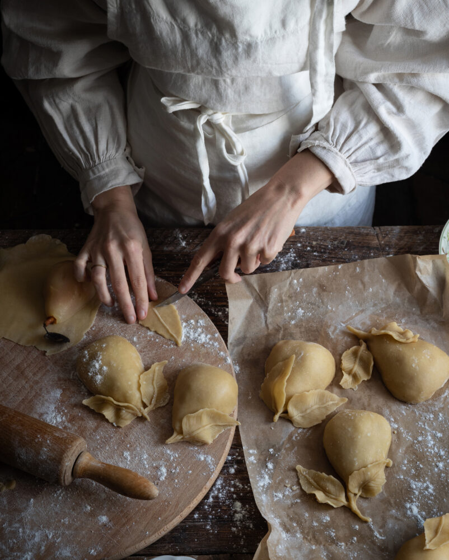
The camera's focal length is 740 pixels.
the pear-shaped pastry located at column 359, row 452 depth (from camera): 29.2 in
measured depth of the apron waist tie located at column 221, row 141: 32.7 in
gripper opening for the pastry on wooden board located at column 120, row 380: 2.9 in
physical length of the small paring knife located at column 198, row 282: 7.1 in
